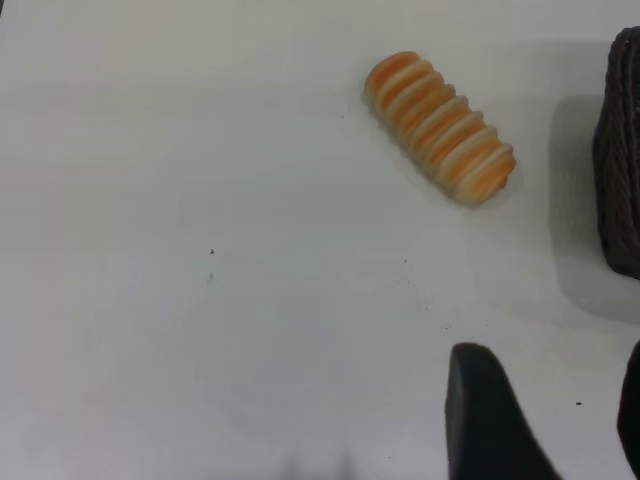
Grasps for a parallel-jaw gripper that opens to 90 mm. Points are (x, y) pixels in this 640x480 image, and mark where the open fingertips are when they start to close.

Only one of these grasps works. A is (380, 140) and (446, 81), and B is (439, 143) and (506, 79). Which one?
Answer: A

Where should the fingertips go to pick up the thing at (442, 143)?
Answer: [[373, 133], [472, 107]]

